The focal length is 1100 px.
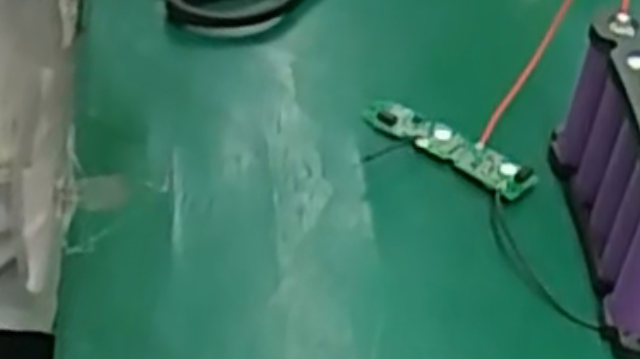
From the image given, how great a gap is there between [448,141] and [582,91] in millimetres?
65

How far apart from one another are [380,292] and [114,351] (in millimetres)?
105

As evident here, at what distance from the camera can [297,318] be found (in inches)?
16.53

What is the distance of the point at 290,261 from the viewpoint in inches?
17.35

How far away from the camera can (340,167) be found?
475 mm

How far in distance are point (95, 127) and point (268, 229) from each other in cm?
9.3

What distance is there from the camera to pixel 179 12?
0.540m

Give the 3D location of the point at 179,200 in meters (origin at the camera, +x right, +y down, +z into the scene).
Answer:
(-0.057, 0.008, 0.452)

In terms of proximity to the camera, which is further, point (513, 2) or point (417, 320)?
point (513, 2)

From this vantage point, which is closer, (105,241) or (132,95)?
(105,241)

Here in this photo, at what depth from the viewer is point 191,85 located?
50.1 cm

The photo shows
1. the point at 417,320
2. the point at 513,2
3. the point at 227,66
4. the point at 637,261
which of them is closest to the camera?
the point at 637,261

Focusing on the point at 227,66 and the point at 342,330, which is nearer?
the point at 342,330

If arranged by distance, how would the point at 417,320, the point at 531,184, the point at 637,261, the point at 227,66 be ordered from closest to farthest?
the point at 637,261 < the point at 417,320 < the point at 531,184 < the point at 227,66

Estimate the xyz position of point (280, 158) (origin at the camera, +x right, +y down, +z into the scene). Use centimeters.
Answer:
(-1.7, -0.9, 47.4)

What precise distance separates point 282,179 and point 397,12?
0.484 feet

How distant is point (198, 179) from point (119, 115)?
2.04 inches

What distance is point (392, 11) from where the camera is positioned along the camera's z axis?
0.572 meters

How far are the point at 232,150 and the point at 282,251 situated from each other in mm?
53

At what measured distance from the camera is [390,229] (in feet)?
1.512

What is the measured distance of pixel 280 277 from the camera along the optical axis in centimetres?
43.4

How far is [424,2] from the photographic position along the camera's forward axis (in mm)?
584

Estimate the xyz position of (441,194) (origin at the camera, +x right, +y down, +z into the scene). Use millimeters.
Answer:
(52, 7, 469)
